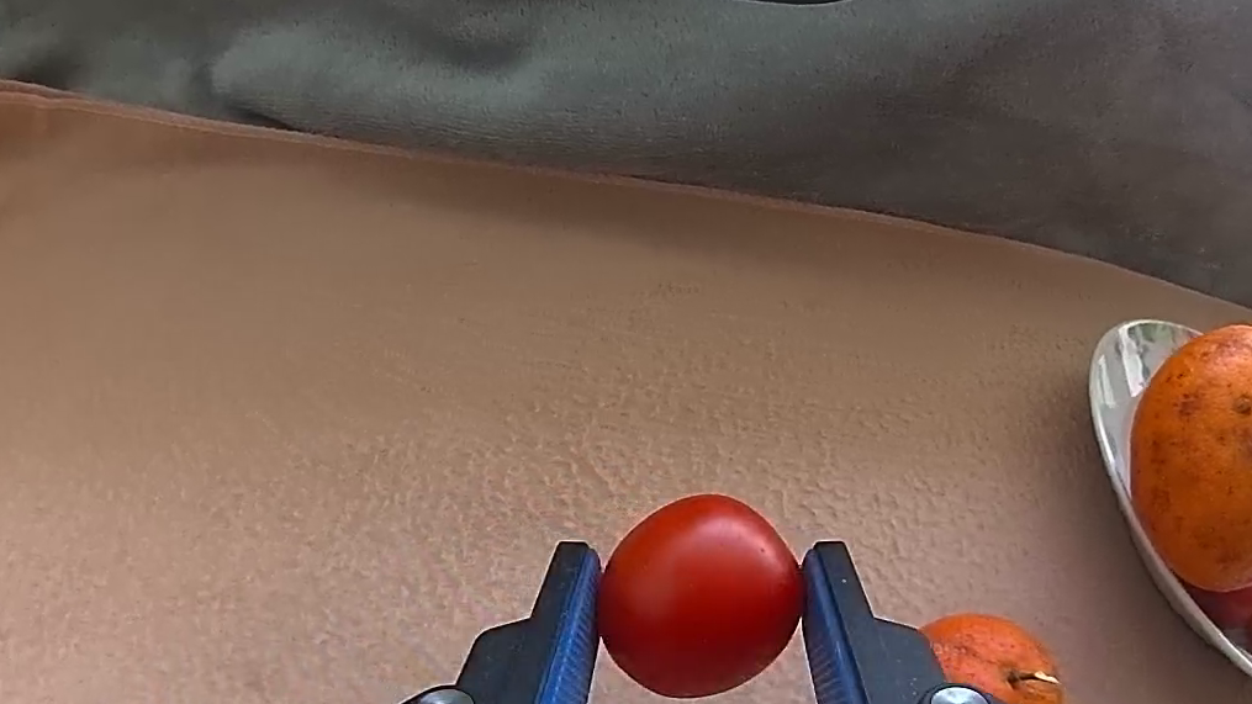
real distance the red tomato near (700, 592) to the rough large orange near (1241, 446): 138 mm
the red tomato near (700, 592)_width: 31 mm
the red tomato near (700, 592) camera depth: 106 mm
